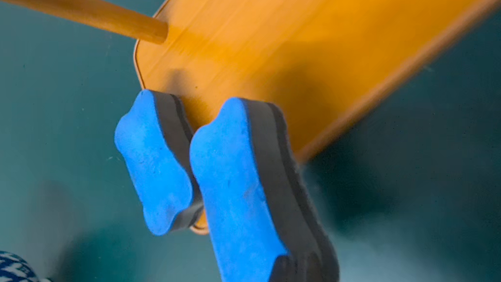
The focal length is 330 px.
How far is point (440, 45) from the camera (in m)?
0.13
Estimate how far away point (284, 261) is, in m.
0.09
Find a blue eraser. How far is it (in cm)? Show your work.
Pixel: (154, 130)
Edge pixels: (137, 95), (187, 226)
Apparent size = sqrt((187 - 137)**2 + (226 - 95)**2) = 140 px
Real size ~ 7.4 cm
Depth = focal length * real size / apparent size = 330 * 7.4 / 140 = 17.4 cm
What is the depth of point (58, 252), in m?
0.27
